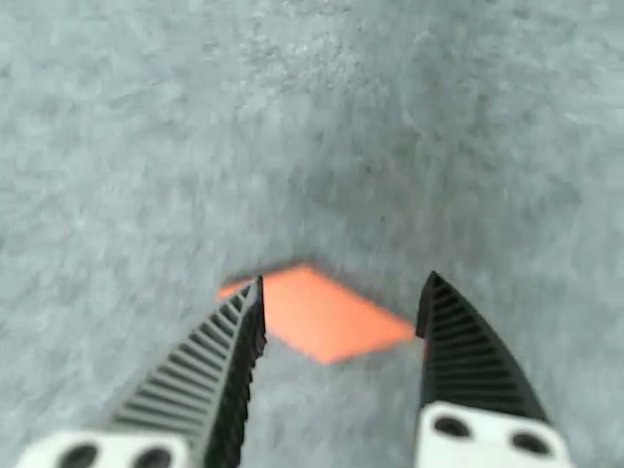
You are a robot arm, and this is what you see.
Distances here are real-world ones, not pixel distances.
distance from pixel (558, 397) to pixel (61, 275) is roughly twenty centimetres
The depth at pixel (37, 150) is eighteen centimetres.
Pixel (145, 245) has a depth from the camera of seventeen centimetres.
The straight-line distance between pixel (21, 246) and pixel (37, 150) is four centimetres.
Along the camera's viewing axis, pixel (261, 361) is seventeen centimetres out.
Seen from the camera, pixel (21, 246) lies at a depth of seventeen centimetres.
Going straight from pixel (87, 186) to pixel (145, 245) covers three centimetres.
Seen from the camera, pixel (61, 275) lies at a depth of seventeen centimetres.
